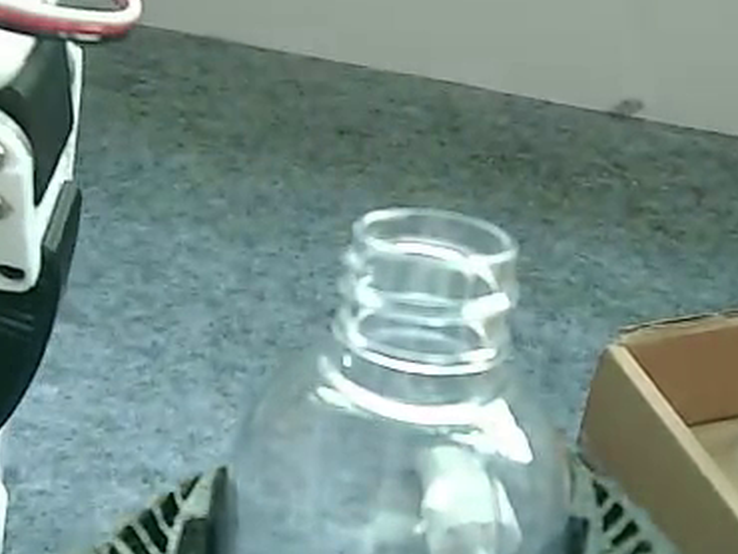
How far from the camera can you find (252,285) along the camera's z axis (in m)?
0.309

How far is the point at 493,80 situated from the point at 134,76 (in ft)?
0.559

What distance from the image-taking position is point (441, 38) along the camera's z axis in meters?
0.434

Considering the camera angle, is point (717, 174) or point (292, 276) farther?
point (717, 174)

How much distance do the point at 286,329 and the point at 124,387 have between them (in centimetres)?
5.6

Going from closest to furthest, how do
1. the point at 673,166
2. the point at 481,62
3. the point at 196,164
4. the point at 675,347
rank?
the point at 675,347 → the point at 196,164 → the point at 673,166 → the point at 481,62

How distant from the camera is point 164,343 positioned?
28.1cm

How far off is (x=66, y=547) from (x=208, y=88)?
0.828 feet

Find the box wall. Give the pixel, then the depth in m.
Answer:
(683,519), 0.216 m

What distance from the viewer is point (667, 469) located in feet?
0.717

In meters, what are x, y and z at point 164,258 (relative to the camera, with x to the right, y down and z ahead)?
(-0.072, -0.007, 0.316)

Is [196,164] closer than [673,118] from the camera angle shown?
Yes

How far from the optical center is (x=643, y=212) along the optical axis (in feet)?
1.205

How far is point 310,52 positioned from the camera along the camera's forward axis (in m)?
0.455

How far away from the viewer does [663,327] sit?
0.248 m

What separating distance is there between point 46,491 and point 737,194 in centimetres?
29.6

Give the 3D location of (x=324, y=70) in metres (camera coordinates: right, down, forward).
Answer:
(-0.022, -0.101, 0.444)

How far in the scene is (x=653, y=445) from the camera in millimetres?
223
